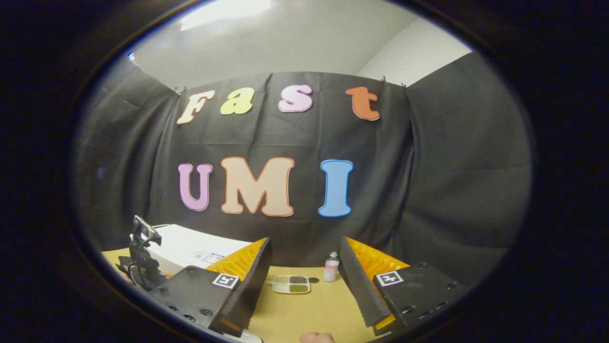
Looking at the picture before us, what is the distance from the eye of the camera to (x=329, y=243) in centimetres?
69.3

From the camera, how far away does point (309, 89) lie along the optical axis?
803mm

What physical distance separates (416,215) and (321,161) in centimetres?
59.3

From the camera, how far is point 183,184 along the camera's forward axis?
70.5 centimetres

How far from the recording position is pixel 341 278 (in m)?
0.560

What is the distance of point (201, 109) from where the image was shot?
780mm

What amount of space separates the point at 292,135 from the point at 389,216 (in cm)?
71.2

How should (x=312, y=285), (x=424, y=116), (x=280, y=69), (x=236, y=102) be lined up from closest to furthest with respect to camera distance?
(x=312, y=285)
(x=424, y=116)
(x=236, y=102)
(x=280, y=69)

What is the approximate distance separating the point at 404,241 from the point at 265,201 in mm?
780

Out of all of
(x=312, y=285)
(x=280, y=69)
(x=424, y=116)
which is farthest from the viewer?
(x=280, y=69)

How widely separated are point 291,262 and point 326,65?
2.722 metres

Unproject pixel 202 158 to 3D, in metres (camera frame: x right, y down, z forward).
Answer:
(-0.587, -0.105, 0.729)

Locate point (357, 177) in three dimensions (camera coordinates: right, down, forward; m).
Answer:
(0.256, 0.019, 0.728)

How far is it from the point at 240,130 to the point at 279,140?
0.785 feet

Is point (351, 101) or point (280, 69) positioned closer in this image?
point (351, 101)

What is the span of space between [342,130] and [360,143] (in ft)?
0.409

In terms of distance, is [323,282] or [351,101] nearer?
[323,282]

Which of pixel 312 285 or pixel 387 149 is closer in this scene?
pixel 312 285

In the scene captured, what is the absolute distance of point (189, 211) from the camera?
68.5 cm

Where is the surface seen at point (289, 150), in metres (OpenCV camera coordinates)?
(-0.081, -0.133, 0.742)

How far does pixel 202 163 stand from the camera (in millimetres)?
725

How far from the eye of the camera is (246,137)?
750 millimetres

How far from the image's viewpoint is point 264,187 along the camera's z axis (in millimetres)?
714
